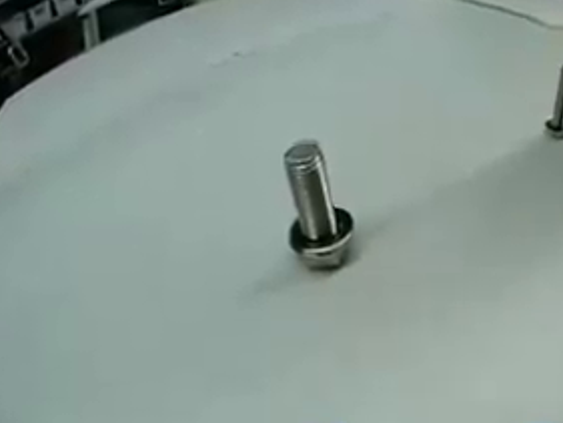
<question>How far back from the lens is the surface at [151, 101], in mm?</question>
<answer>523</answer>
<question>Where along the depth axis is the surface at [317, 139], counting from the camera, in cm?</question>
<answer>34.8</answer>
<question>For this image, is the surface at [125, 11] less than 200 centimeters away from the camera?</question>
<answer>Nope</answer>
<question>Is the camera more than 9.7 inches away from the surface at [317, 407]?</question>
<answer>Nope</answer>
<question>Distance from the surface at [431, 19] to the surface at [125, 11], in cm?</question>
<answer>488.3</answer>
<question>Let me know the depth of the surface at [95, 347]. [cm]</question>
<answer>24.2</answer>
